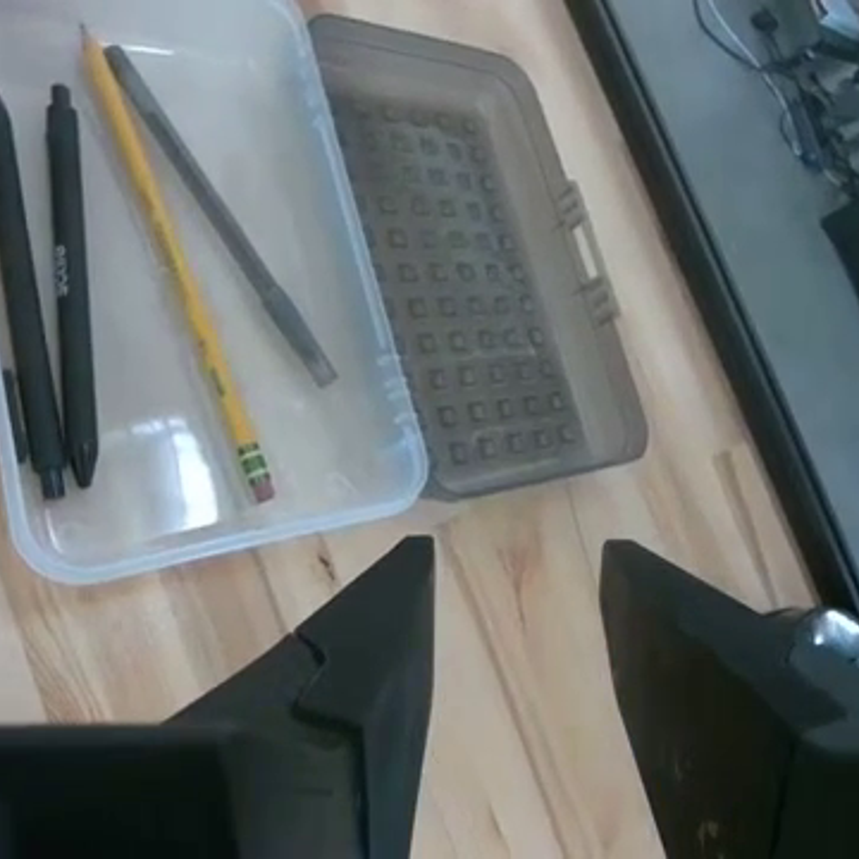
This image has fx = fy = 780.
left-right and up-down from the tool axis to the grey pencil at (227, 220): left 3.7 inches, up 1.1 inches
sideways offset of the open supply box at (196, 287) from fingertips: left 4.0 inches
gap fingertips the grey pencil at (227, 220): 9.1 inches
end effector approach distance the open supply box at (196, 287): 7.3 inches
